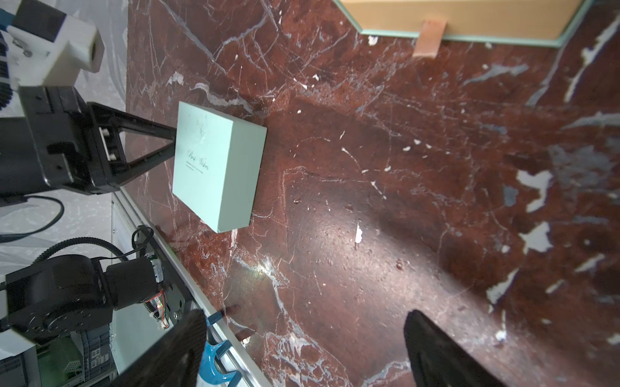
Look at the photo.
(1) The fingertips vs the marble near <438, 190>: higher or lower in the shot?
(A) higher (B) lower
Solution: B
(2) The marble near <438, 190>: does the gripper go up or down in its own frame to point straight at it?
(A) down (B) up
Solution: B
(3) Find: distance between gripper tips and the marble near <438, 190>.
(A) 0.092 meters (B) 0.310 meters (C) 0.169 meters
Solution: A
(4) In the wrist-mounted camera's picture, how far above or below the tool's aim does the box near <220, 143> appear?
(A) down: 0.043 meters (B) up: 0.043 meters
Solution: B
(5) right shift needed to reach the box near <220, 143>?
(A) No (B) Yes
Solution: A
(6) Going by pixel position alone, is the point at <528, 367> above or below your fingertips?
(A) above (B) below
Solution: B
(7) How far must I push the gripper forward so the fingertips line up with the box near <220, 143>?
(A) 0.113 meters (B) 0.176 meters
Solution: A
